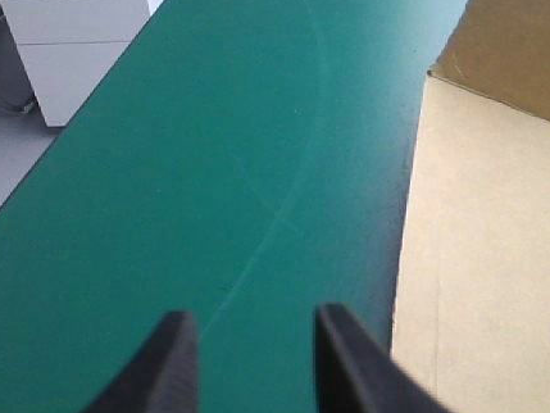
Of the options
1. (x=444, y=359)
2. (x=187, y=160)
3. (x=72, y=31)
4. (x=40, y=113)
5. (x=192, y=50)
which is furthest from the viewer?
(x=40, y=113)

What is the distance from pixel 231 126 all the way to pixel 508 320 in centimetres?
24.6

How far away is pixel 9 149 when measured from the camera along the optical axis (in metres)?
1.945

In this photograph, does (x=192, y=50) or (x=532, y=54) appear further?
(x=192, y=50)

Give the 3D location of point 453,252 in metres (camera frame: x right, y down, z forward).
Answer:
(0.101, 0.026, 0.366)

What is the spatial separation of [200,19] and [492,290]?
0.408 m

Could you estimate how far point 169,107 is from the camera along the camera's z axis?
0.511m

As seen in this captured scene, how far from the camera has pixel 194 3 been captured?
65.4 centimetres

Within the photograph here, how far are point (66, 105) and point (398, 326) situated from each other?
1764 mm

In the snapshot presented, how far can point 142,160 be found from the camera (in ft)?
1.508

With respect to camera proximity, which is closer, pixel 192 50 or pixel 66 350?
pixel 66 350

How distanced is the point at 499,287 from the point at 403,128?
155 mm

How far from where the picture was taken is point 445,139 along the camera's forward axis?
1.415 ft

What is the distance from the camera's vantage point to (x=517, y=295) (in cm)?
34.2

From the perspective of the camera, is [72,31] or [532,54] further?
[72,31]

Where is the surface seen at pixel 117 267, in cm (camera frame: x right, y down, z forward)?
(-9.6, 3.7, 38.2)

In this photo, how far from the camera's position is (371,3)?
0.616m

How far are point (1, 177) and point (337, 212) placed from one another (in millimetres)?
1665

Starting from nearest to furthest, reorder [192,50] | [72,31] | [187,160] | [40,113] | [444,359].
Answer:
[444,359]
[187,160]
[192,50]
[72,31]
[40,113]

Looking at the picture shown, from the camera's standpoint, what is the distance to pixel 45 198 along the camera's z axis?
0.436 m

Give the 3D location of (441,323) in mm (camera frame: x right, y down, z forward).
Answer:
(85, 60, 332)

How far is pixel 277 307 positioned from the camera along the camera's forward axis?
351 mm

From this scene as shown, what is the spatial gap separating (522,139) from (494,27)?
7.7 centimetres
